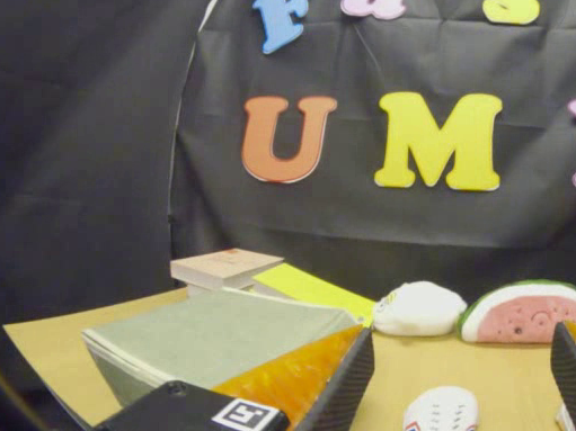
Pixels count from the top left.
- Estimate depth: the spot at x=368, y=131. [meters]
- about 1.031 meters
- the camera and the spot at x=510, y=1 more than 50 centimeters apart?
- yes
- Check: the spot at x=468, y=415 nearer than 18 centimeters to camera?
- no
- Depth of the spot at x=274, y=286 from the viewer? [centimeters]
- about 74.6 centimeters
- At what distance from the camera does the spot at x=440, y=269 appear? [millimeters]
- about 920 millimeters
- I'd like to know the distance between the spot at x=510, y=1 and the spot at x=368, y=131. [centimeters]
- about 71.1 centimeters
